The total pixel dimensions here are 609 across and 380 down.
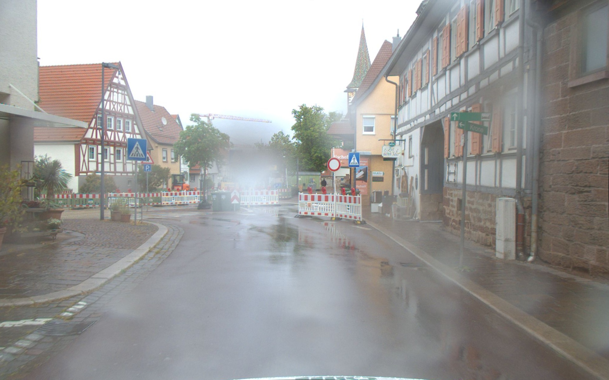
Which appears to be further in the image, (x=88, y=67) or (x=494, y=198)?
(x=88, y=67)

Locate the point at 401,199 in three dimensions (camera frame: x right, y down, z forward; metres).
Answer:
(3.84, 0.48, 21.36)

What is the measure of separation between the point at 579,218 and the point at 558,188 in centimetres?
82

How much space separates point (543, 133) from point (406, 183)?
537 inches

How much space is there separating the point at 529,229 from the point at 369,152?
24574mm

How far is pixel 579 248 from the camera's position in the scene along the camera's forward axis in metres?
8.75

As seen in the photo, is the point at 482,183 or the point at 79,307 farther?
the point at 482,183

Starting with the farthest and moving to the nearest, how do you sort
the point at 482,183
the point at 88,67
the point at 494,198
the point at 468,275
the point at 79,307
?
the point at 88,67 > the point at 482,183 > the point at 494,198 > the point at 468,275 > the point at 79,307

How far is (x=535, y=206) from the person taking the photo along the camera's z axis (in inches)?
392

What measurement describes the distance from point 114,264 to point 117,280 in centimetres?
115

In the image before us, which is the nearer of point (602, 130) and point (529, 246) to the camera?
point (602, 130)

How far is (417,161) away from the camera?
68.6 feet

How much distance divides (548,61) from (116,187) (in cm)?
3905

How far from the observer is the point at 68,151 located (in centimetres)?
4263

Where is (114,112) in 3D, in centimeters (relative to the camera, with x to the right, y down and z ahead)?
(-1756, -637, 4617)

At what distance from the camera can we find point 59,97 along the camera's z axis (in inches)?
1786

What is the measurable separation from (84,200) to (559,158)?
32301mm

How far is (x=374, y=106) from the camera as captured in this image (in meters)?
34.2

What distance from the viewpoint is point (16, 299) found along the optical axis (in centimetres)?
641

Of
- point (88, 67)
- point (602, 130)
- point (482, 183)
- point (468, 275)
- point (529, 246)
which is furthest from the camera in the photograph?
point (88, 67)

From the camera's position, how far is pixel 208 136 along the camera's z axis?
30.6 meters

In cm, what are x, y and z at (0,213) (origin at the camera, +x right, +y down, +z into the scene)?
(-580, 48, 962)

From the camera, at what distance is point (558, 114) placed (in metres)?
9.48
